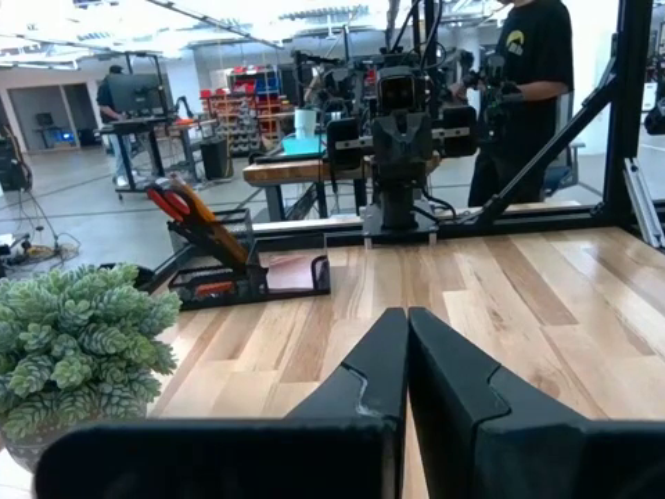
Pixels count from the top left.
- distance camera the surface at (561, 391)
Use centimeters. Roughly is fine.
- 35 cm
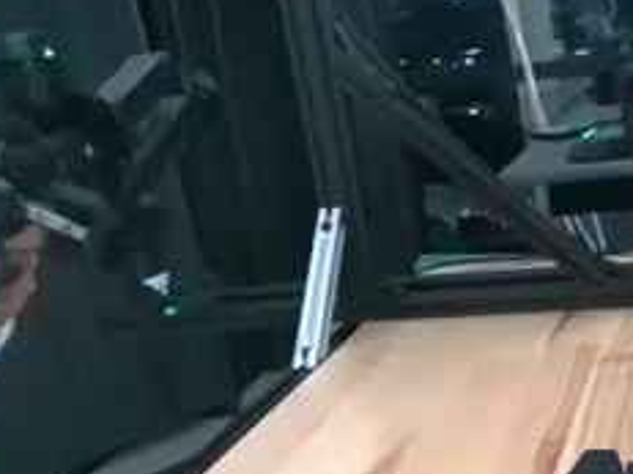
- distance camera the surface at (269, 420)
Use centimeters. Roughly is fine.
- 65 cm
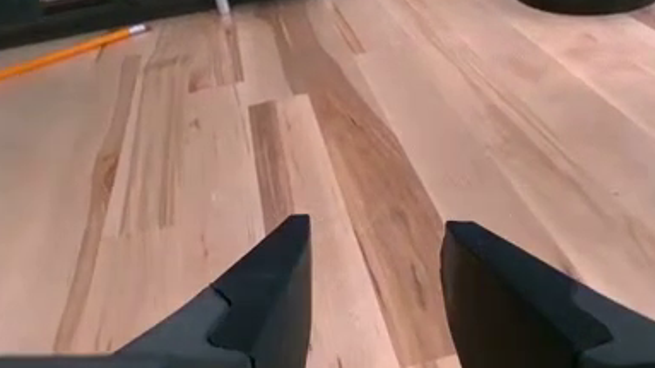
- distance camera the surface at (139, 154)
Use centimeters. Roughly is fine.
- 36 cm
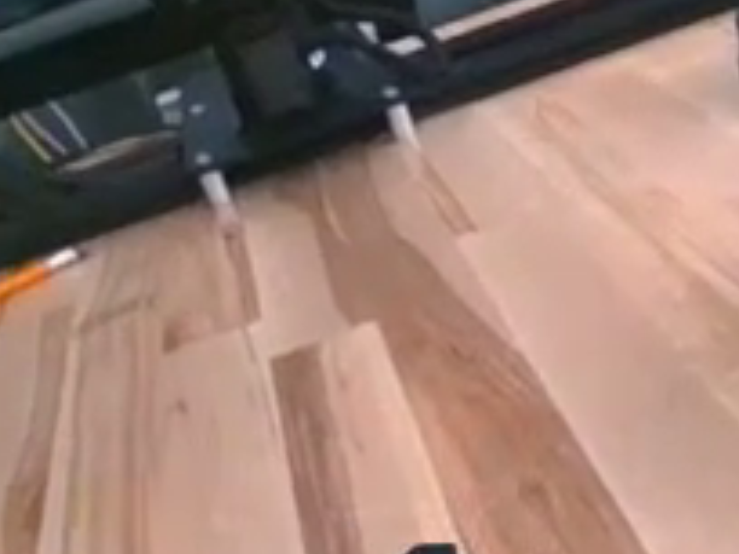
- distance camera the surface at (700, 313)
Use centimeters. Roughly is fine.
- 39 cm
